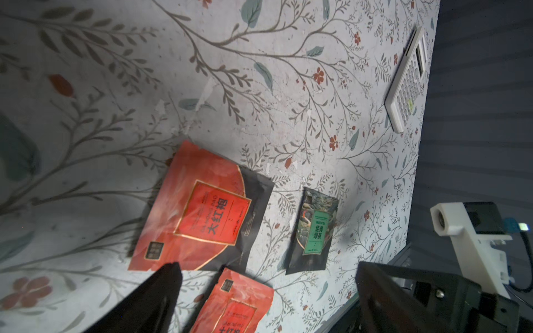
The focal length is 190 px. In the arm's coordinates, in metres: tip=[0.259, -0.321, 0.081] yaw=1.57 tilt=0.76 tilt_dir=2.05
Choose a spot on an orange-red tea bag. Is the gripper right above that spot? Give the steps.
Orange-red tea bag: at (199, 213)
Going straight down, the gripper lands at: (215, 229)
Error right in the image ≈ -0.012 m
Error up in the image ≈ 0.014 m
Image right, in the arm's axes = (cos(yaw), sin(yaw)) = (cos(1.57), sin(1.57)) = (0.001, 1.000)
Image up, in the arm's axes = (-sin(yaw), cos(yaw)) = (-1.000, 0.001)
Move = error right * image right + error up * image up = -0.012 * (0.001, 1.000) + 0.014 * (-1.000, 0.001) = (-0.014, -0.012) m
Goal = tip + move = (0.259, -0.321) + (-0.014, -0.012) = (0.245, -0.333) m
Distance to move = sqrt((-0.014)^2 + (-0.012)^2) = 0.018 m
Lined up (within 0.02 m)? 0.018 < 0.02, so yes
